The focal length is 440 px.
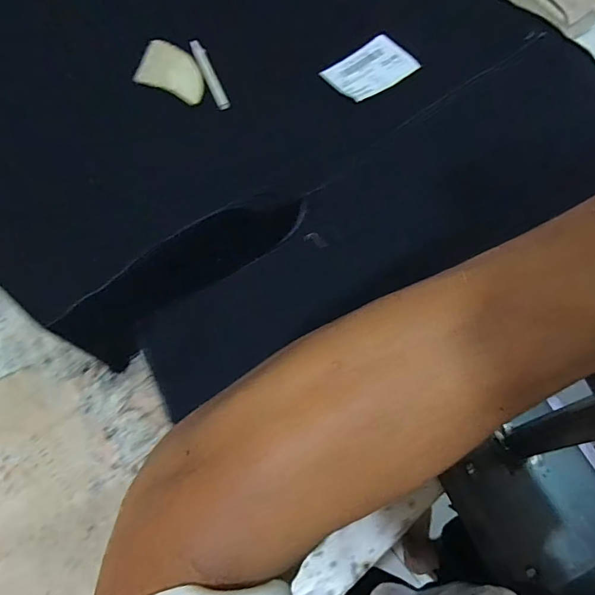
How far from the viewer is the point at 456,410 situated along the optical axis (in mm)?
148

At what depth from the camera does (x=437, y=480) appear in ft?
1.805

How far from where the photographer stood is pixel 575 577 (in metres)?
0.484

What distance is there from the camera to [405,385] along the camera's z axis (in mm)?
147

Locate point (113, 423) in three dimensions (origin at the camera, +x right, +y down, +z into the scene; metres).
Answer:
(-0.236, 0.162, 0.565)

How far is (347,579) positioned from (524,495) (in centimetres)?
23.1

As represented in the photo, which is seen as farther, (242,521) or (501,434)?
(501,434)

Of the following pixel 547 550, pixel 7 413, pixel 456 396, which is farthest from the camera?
pixel 7 413

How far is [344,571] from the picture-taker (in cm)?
51.1

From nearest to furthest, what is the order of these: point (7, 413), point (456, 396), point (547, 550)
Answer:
1. point (456, 396)
2. point (547, 550)
3. point (7, 413)

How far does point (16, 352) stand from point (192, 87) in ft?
1.387

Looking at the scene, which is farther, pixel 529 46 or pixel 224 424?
pixel 529 46

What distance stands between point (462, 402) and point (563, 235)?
0.226ft

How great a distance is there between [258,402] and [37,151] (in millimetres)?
461

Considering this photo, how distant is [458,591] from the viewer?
460mm

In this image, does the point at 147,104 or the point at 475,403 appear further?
the point at 147,104

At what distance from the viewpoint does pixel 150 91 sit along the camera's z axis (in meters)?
0.536

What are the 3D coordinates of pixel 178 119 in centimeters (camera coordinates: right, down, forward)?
(-14.4, -21.5, 53.1)

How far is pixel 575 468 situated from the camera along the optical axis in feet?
1.751

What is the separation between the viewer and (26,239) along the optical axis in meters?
0.445

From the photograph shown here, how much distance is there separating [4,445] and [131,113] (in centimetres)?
44.2

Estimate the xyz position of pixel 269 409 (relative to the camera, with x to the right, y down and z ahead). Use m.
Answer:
(-0.010, 0.040, 0.156)

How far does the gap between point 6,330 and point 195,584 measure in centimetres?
59.8
